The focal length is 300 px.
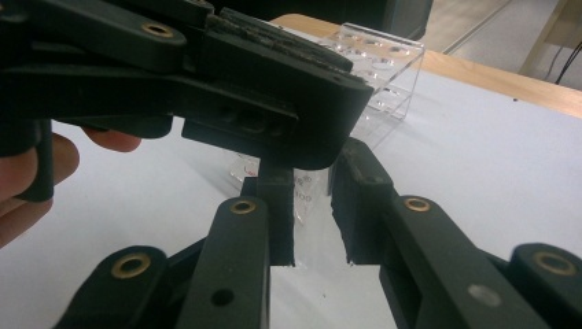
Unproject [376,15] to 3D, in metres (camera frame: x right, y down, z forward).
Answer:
(0.384, -0.664, 1.325)

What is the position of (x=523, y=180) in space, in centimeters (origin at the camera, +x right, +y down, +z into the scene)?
(18.1, 1.2, 23.0)

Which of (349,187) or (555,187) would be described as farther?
(555,187)

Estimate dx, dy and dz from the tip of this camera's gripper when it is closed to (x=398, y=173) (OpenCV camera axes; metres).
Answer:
(0.078, 0.001, 0.127)

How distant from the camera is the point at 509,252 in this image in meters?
0.19

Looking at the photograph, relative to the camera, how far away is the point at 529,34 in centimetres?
200.2

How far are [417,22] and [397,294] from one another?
1955 millimetres

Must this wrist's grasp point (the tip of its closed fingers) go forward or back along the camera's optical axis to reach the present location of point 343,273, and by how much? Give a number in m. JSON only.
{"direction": "forward", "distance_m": 0.072}

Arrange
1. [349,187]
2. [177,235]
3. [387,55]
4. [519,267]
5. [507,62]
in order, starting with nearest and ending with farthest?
[519,267] → [349,187] → [177,235] → [387,55] → [507,62]

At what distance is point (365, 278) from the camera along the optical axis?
0.18 m

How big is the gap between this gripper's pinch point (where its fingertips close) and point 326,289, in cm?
9.5

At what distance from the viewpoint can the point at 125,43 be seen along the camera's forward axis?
0.238 feet

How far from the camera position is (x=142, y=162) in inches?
10.18

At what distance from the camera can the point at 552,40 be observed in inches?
45.12

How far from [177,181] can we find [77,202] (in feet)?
0.25

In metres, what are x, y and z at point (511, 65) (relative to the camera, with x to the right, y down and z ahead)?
(1.290, -0.581, 1.731)

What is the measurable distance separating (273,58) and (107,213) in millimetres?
202

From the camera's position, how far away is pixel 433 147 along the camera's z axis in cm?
25.9

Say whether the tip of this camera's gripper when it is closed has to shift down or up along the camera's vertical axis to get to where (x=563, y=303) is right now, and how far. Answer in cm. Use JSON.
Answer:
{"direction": "down", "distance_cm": 1.6}

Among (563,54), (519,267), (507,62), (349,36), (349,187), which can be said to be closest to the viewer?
(519,267)

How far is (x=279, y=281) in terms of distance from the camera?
0.597 feet

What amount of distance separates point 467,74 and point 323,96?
37.6 cm

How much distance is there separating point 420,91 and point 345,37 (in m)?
0.12

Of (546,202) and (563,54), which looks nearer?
(546,202)

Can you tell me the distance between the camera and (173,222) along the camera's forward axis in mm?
214

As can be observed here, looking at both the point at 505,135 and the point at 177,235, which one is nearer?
the point at 177,235

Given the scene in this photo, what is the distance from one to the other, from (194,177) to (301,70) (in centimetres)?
18.3
